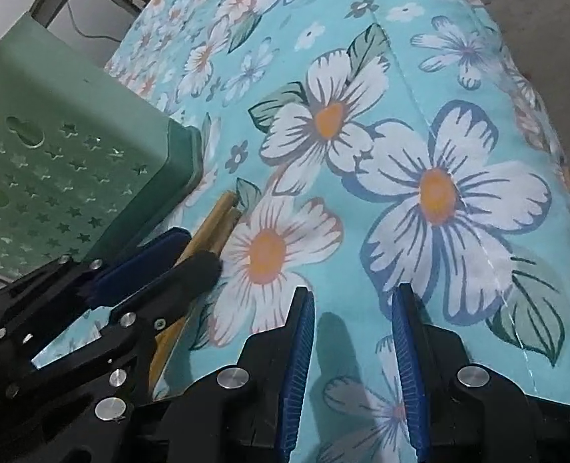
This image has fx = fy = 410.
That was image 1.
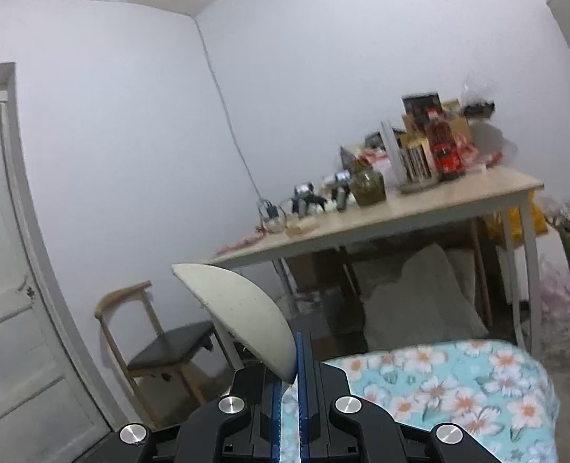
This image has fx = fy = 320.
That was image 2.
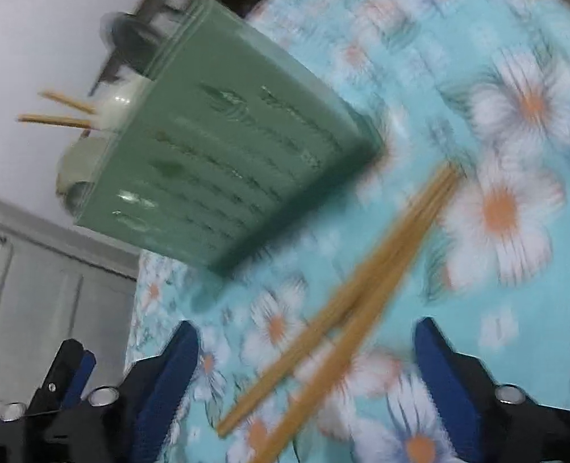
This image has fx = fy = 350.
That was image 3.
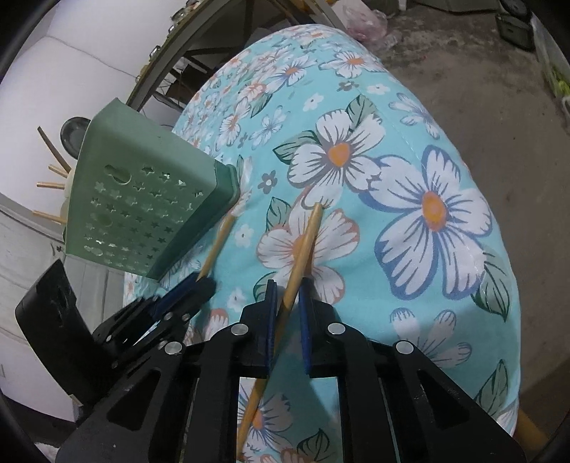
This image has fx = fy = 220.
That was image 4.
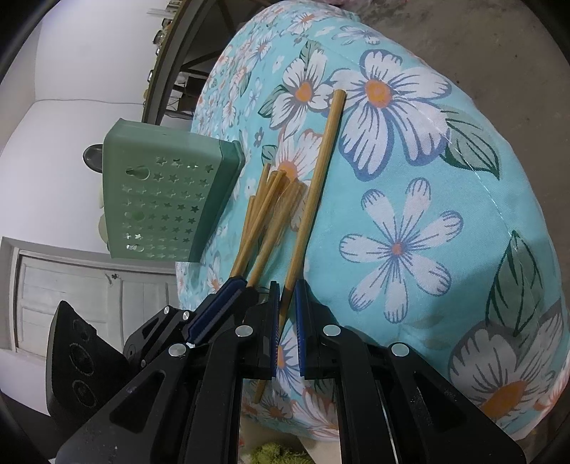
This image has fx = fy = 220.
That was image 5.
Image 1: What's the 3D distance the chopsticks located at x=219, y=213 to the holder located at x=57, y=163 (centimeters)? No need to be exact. 10 centimetres
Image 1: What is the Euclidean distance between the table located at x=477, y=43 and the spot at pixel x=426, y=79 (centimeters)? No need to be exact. 4 centimetres
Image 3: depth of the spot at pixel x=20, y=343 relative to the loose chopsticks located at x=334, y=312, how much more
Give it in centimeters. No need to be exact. 101 centimetres
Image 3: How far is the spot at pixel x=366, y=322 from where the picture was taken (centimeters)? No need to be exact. 17 centimetres
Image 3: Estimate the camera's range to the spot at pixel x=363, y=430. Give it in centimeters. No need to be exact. 15 centimetres
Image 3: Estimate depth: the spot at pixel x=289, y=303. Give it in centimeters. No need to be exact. 22 centimetres
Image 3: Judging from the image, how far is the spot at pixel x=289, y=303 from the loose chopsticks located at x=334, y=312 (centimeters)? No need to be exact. 4 centimetres
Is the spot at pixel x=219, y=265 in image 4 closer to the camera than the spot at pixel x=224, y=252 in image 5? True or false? true
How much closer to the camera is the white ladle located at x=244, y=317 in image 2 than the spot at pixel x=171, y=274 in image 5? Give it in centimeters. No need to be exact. 149 centimetres
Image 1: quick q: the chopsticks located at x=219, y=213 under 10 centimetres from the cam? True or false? false
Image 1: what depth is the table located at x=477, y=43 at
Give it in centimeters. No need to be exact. 15 centimetres
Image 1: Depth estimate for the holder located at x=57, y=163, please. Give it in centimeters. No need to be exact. 21 centimetres
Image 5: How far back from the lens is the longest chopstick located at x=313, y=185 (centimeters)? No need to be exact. 10 centimetres
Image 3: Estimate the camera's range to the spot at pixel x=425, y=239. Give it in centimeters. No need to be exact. 16 centimetres
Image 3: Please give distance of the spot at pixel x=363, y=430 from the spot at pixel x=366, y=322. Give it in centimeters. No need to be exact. 6 centimetres
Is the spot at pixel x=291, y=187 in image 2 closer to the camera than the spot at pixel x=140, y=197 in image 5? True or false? false
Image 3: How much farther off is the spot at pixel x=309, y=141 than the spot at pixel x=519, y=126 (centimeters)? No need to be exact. 7 centimetres
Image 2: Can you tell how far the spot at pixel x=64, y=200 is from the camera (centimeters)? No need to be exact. 128 centimetres
